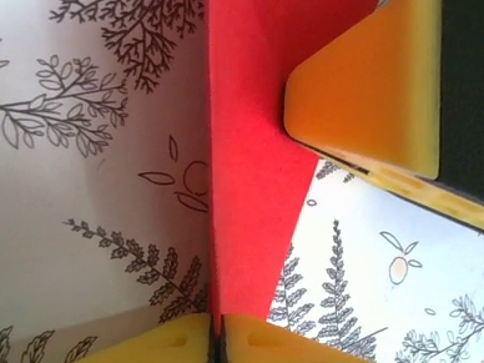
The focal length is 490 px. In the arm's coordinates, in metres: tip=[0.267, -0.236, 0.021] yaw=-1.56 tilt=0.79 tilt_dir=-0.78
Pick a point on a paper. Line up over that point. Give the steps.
Paper: at (304, 8)
Going straight down, the gripper lands at: (197, 327)
Offset right in the image ≈ 0.031 m
Offset up in the image ≈ 0.072 m
Image right, in the arm's axes = (cos(yaw), sin(yaw)) = (cos(-1.56), sin(-1.56)) = (0.011, -1.000)
Image up, in the arm's axes = (-sin(yaw), cos(yaw)) = (1.000, 0.011)
Move = offset right * image right + offset up * image up = 0.031 * (0.011, -1.000) + 0.072 * (1.000, 0.011) = (0.072, -0.030) m
New position = tip + move = (0.267, -0.236) + (0.072, -0.030) = (0.339, -0.266) m
Length of the move = sqrt(0.072^2 + (-0.030)^2) = 0.078 m
Lined up before the move (within 0.02 m)? 0.078 >= 0.02, so no
